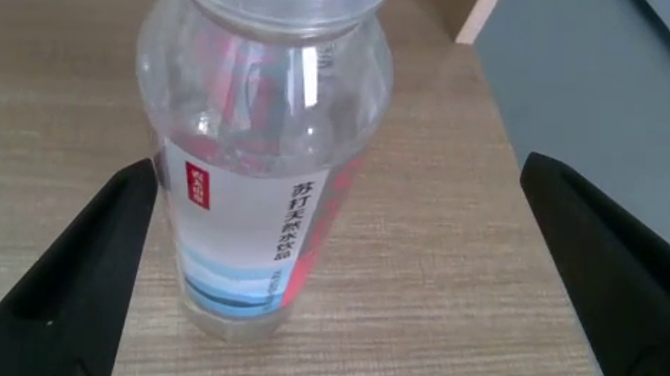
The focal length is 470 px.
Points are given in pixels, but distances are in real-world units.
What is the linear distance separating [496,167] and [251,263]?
236 mm

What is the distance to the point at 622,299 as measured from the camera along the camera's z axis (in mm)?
86

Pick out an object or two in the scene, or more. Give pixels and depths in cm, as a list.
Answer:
- bottle (266,155): 9.8 cm

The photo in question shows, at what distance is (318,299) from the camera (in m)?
0.246

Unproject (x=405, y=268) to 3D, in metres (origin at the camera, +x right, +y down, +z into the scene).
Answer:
(0.040, 0.046, 0.270)

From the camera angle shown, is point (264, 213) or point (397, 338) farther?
point (397, 338)

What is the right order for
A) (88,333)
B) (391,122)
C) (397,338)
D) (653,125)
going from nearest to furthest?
(88,333) < (397,338) < (391,122) < (653,125)

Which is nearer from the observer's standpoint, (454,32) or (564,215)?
(564,215)

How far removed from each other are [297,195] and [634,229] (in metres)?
0.067

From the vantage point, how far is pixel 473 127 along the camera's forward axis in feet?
1.122

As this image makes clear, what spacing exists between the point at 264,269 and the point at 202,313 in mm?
70

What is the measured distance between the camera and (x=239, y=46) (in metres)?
0.087

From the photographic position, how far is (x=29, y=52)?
11.15 inches

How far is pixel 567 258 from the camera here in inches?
4.07

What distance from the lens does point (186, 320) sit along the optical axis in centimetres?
22.3

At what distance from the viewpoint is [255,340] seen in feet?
0.742

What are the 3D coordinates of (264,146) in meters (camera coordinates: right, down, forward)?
(-0.015, -0.009, 0.097)

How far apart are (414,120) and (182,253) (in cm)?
22.2
